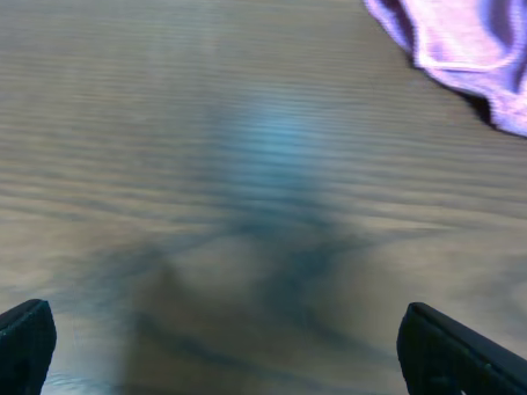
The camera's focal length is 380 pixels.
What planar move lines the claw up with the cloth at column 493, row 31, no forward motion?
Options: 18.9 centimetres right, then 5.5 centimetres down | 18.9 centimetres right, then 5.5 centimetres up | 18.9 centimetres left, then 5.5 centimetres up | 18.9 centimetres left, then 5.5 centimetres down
18.9 centimetres right, then 5.5 centimetres up
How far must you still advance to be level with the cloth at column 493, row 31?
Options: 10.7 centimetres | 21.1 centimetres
21.1 centimetres
